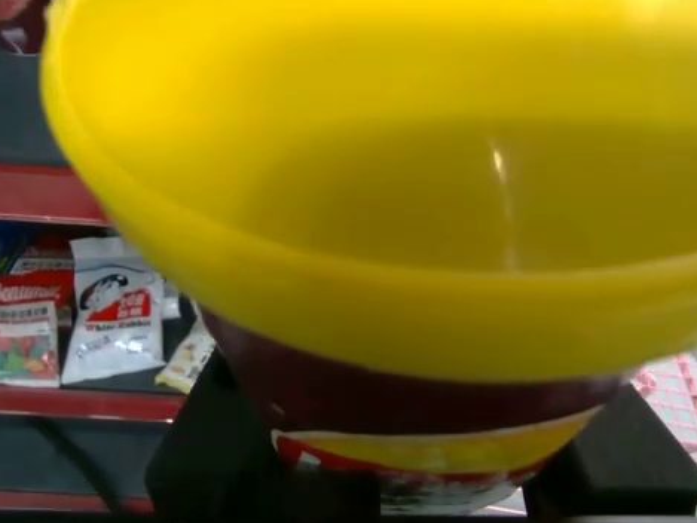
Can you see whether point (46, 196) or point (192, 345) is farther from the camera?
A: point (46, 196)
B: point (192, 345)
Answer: B
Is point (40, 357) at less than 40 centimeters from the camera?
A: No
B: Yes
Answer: A
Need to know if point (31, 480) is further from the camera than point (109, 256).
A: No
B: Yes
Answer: B
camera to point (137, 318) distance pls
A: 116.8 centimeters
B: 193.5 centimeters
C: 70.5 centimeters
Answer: C
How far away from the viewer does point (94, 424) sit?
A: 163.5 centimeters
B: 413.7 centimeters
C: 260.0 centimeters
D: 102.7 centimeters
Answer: D
